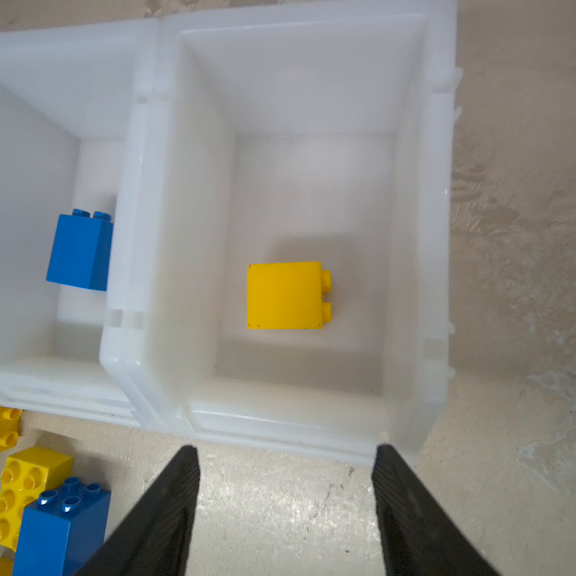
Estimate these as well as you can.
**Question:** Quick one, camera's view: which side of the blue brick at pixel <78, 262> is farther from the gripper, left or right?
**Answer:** left

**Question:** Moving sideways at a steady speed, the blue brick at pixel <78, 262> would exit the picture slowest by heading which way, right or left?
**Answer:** right

